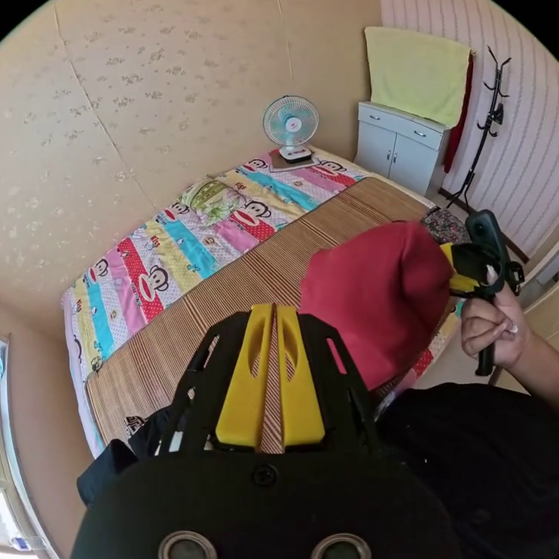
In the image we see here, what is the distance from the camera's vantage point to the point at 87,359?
2.240ft

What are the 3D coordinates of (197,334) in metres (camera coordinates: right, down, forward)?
(-0.290, 0.190, 0.699)

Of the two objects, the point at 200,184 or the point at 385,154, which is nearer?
the point at 200,184

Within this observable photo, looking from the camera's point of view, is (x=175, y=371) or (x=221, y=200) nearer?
(x=175, y=371)

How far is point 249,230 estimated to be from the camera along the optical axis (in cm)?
97.6

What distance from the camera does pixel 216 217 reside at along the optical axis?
1063 mm

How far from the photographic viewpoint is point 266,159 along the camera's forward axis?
1371mm

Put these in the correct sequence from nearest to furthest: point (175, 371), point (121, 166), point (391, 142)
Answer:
1. point (175, 371)
2. point (121, 166)
3. point (391, 142)

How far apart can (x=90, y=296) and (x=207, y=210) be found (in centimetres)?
80.7

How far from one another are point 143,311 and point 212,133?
1.084m

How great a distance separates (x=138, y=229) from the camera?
1118mm

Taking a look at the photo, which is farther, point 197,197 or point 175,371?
point 197,197

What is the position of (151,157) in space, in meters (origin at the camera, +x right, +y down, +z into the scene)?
(-0.698, -0.702, 0.960)

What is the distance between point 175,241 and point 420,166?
1.982 metres

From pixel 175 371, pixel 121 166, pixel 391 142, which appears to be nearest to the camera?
pixel 175 371

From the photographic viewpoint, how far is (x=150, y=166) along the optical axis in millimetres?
985

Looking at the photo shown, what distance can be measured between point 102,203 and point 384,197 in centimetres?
151.8

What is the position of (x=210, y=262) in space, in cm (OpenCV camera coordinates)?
(-29.5, -7.8, 88.8)

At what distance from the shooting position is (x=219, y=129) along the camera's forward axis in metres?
1.116

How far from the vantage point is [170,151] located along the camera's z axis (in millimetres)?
1015

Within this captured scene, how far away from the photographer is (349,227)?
91.6 cm

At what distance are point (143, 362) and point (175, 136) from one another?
3.843ft

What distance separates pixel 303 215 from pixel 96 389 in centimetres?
123.2
